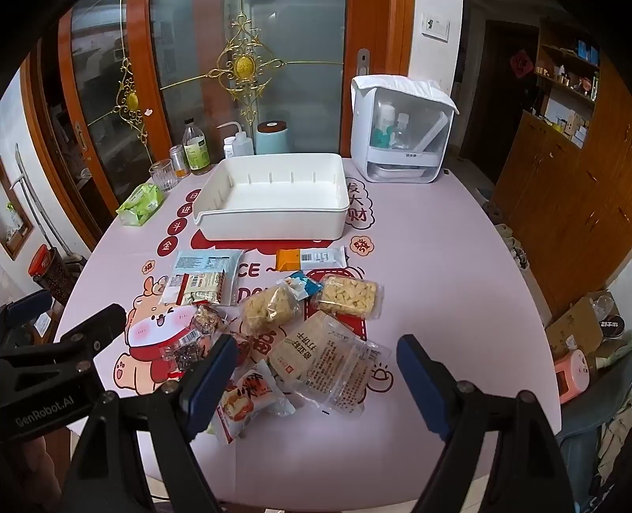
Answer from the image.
Input: Find out if point [187, 258] is farther than 27 inches from the camera
1) Yes
2) No
Output: 2
Input: Along the viewing direction, how far away is point [434, 343]?
1) 6.3 inches
2) 65.5 inches
3) 30.0 inches
4) 13.7 inches
Output: 4
Input: What's the straight distance from point [434, 343] over to point [187, 258]?
1) 18.6 inches
2) 26.7 inches
Output: 1
